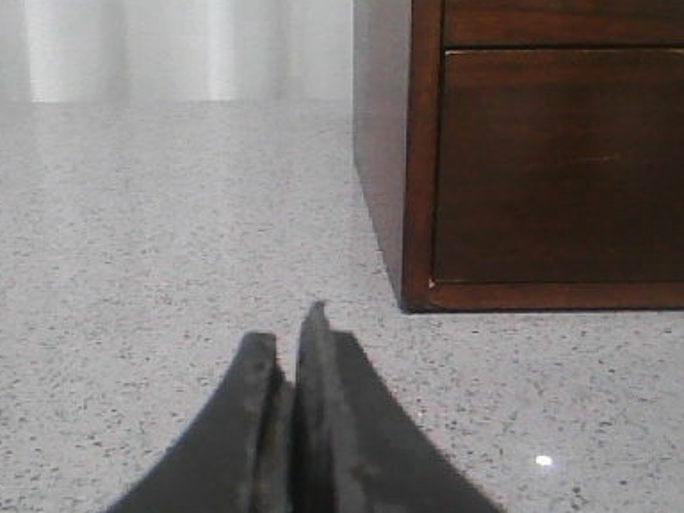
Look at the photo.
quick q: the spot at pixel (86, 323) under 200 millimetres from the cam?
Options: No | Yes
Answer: No
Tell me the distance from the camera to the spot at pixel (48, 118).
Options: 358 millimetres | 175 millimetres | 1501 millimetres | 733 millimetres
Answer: 733 millimetres
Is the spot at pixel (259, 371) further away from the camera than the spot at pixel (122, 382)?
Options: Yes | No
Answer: No
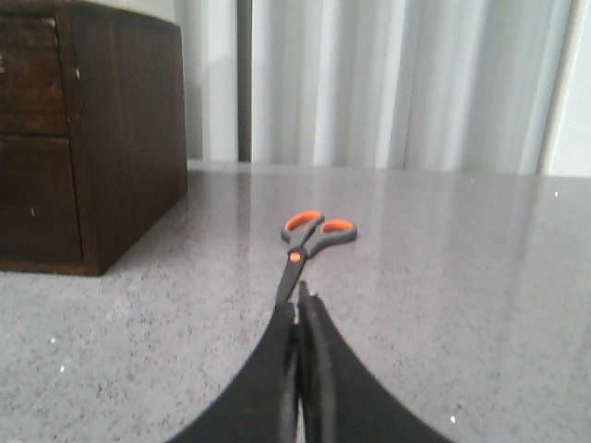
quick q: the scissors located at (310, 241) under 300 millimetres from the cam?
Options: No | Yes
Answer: No
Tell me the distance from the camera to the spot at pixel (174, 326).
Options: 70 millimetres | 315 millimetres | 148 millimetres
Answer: 315 millimetres
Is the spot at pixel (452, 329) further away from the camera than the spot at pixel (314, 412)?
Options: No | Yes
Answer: Yes
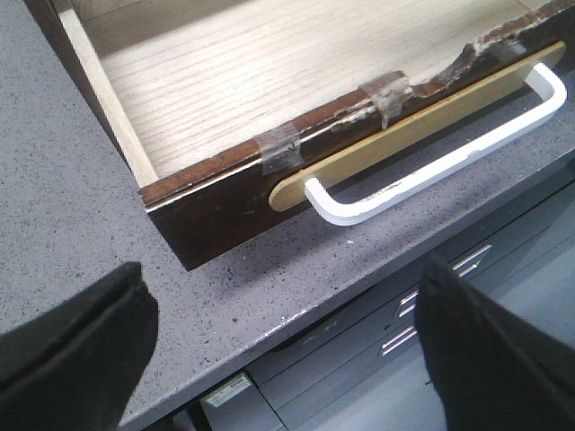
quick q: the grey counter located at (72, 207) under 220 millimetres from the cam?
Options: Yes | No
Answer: No
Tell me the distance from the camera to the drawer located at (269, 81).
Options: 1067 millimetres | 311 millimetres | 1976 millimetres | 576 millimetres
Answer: 311 millimetres
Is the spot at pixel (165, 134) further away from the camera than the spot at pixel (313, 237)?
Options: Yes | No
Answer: No
